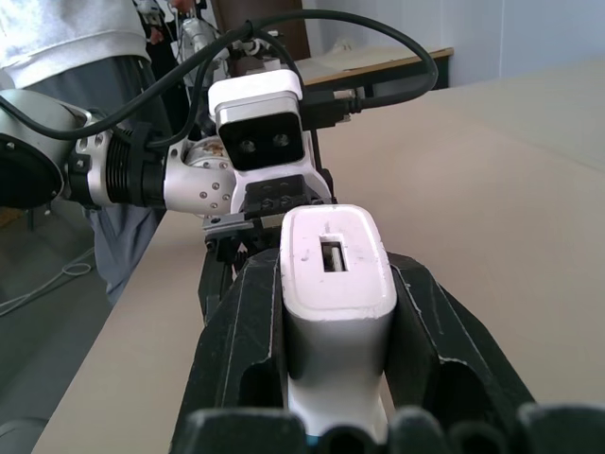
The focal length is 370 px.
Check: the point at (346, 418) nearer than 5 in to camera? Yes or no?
Yes
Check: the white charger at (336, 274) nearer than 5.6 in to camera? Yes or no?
Yes
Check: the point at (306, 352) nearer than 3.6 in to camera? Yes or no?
Yes
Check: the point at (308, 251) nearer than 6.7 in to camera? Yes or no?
Yes
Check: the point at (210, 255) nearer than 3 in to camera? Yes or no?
No
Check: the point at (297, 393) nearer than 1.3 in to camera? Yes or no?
No
